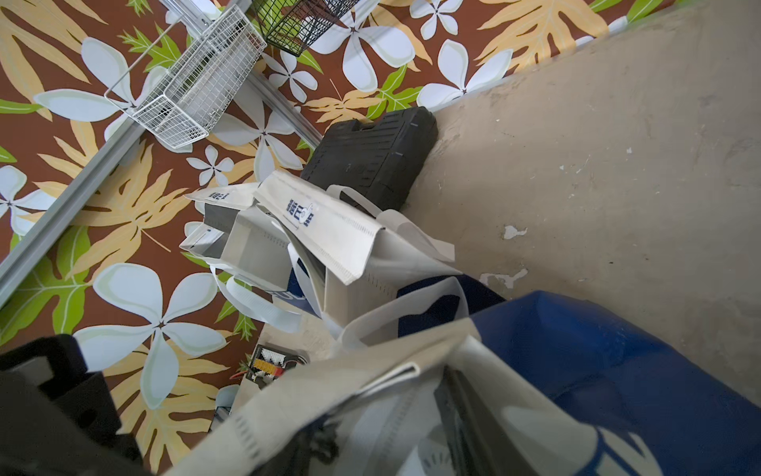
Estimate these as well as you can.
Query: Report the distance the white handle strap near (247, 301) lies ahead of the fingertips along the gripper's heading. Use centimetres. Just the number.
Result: 19.3
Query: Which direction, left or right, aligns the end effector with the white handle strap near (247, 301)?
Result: left
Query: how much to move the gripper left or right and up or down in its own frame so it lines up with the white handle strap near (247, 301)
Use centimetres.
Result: 16.2 left / 12.2 down
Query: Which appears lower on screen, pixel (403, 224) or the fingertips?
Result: the fingertips
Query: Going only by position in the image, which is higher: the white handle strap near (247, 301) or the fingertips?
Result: the white handle strap near (247, 301)
